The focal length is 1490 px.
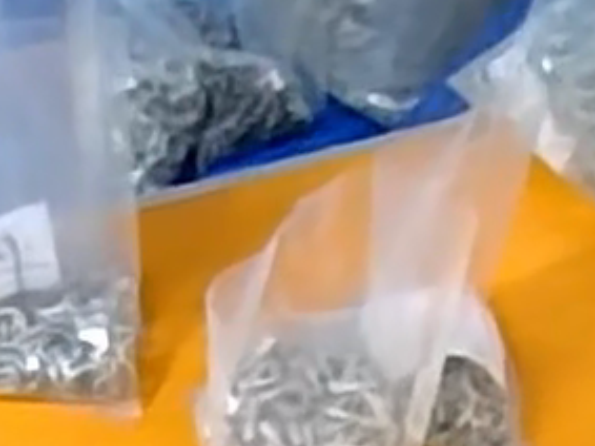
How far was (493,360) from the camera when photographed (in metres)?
0.704

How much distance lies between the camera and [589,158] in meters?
0.798

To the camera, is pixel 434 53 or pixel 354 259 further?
pixel 434 53

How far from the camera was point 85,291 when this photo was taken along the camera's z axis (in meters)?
0.728

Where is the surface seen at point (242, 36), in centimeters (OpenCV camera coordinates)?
(-3.8, -13.0, 104.3)

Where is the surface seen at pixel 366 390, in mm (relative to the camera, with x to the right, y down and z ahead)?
(31, 74, 654)

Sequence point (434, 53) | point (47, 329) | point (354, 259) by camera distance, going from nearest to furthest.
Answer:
point (354, 259) < point (47, 329) < point (434, 53)

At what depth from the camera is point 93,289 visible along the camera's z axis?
729 mm

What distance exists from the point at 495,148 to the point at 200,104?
0.400 m

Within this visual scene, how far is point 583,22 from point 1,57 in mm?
314

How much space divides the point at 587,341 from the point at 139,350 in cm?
23.0

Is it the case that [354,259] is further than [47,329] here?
No

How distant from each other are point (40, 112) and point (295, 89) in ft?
1.261

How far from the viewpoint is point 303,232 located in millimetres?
602

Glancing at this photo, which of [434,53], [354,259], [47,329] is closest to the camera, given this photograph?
[354,259]

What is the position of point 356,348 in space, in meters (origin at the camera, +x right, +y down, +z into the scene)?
(0.027, 0.057, 0.674)

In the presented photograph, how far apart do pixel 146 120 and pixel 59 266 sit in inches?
11.08

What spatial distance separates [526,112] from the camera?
695mm

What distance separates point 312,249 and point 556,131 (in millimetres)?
240

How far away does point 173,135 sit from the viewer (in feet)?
3.317

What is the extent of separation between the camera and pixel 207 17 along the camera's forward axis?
1.028 metres

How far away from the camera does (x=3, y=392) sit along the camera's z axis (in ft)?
2.336
